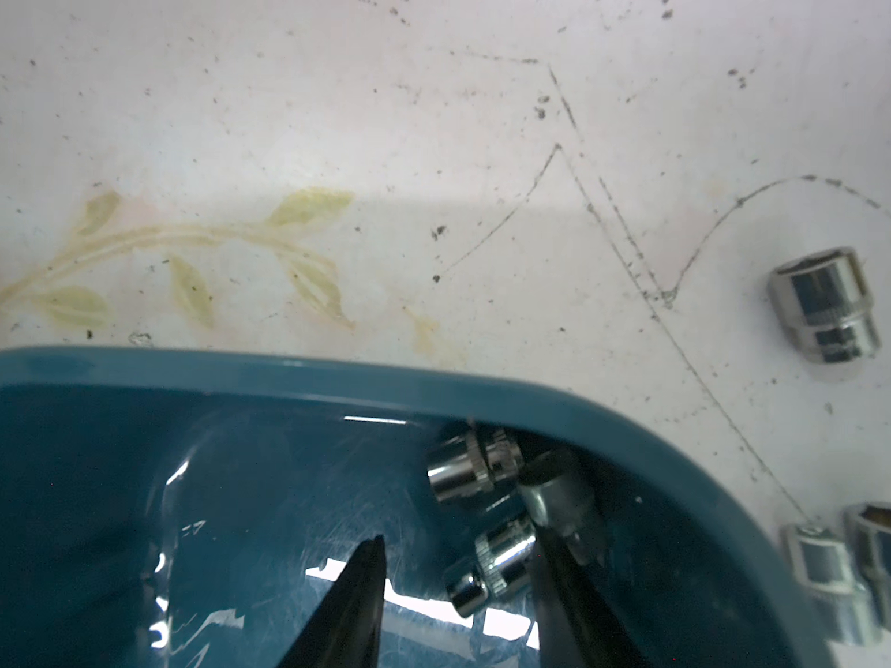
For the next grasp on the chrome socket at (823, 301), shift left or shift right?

right

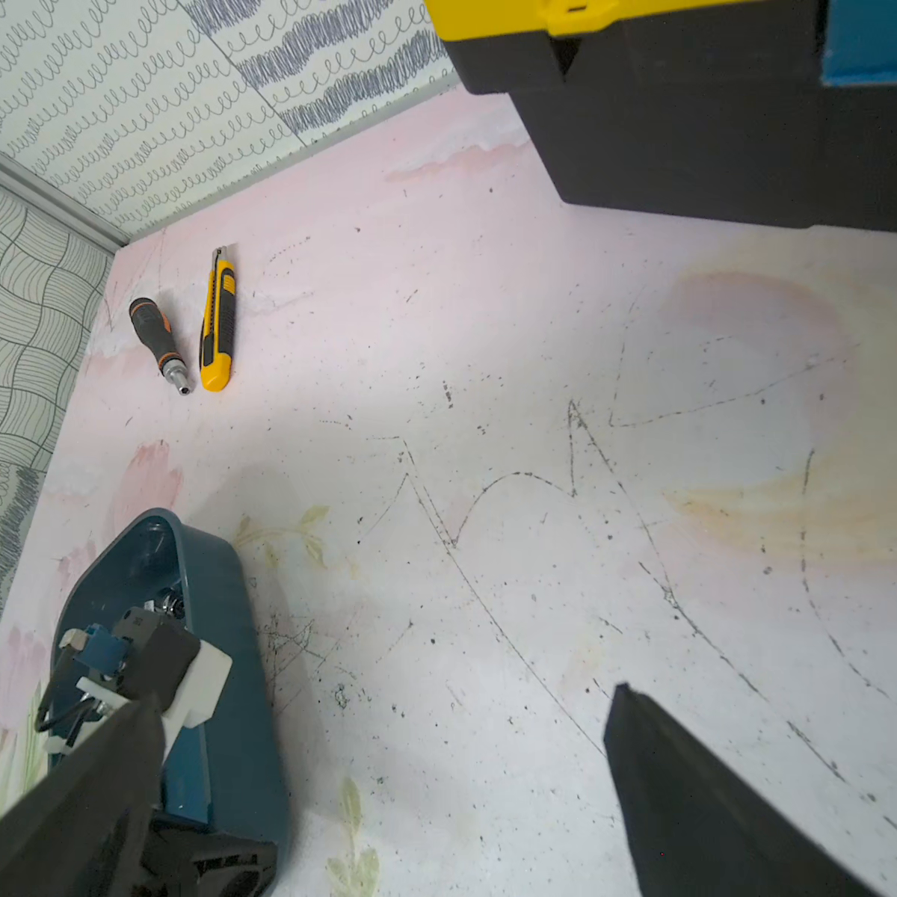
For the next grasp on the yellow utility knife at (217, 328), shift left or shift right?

left

